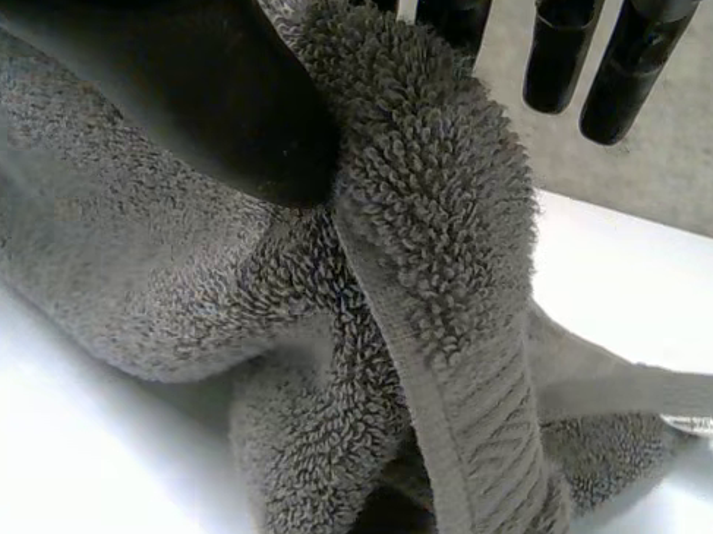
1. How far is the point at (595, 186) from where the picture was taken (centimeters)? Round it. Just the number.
64
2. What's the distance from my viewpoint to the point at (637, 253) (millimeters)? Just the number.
540
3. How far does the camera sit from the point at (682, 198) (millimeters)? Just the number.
595
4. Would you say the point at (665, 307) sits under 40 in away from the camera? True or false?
True.
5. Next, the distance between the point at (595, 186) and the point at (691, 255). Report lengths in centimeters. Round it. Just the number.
14
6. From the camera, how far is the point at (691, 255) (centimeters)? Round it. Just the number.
55
